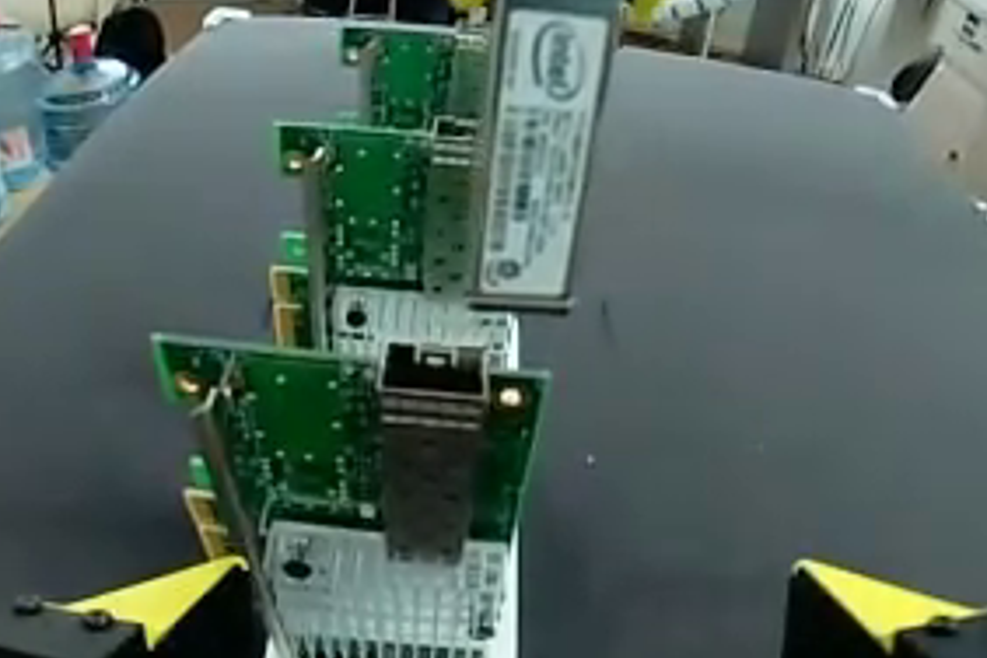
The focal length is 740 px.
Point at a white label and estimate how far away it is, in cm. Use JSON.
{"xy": [558, 50], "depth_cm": 7.8}
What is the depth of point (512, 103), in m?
0.08
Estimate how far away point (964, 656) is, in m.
0.06
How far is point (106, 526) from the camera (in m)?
0.23
